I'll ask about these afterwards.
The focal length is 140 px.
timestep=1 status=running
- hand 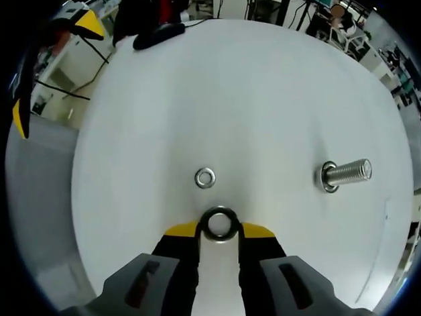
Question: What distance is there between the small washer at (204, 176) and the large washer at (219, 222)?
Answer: They're about 44 mm apart.

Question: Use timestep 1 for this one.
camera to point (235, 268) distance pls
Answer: 108 mm or so.

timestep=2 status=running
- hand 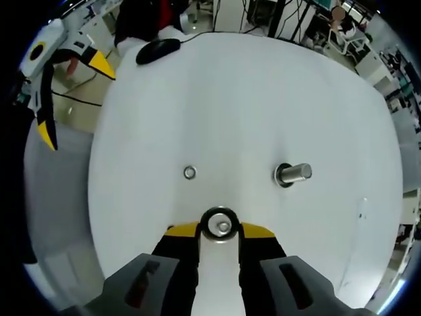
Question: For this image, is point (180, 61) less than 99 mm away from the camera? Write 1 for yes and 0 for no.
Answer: 0

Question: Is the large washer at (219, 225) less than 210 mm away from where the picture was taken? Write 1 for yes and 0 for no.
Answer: 1

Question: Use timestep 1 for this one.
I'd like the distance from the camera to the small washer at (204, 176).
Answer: Looks like 131 mm.

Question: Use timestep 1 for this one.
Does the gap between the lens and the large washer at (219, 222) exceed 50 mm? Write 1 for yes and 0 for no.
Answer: 1

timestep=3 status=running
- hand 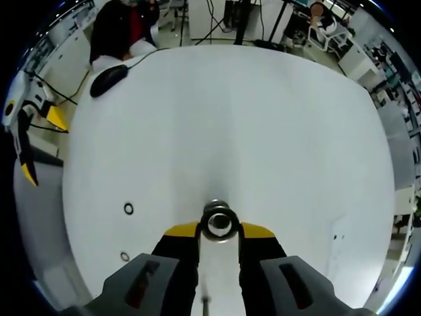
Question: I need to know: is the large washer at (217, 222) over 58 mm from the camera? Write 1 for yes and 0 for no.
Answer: 1

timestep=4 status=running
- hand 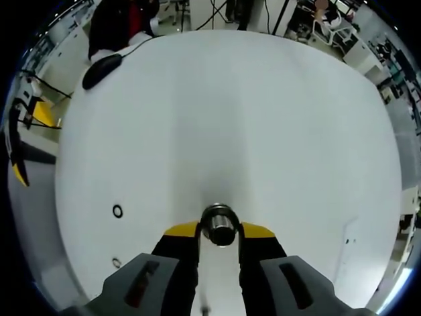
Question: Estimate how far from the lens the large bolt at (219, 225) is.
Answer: Estimated at 92 mm.

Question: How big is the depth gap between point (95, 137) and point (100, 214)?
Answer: Estimated 24 mm.

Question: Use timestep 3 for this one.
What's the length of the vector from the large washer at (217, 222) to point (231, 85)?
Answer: ~229 mm

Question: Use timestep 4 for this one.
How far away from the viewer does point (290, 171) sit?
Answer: Somewhere near 163 mm.

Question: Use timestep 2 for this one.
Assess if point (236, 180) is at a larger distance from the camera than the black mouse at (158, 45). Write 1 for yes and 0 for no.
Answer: 0

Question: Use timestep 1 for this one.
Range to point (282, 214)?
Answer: 118 mm, roughly.

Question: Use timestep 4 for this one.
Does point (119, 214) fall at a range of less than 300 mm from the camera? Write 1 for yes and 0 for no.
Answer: 1

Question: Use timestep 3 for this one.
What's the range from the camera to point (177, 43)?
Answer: About 1071 mm from the camera.

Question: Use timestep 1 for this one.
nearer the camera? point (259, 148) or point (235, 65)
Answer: Point (259, 148) is nearer.

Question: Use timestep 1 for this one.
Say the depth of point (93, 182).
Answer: Looks like 136 mm.

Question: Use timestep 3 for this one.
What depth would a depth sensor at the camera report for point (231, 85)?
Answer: It's roughly 239 mm from the lens.

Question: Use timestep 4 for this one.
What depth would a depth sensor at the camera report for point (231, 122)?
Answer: 177 mm or so.

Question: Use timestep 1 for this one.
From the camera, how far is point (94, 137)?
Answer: 151 mm or so.

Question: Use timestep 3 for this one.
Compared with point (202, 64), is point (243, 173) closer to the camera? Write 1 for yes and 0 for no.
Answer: 1

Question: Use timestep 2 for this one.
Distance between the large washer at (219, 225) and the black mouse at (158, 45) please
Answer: Around 349 mm, point to point.

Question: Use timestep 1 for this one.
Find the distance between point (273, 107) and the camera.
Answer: The camera is 146 mm from point (273, 107).

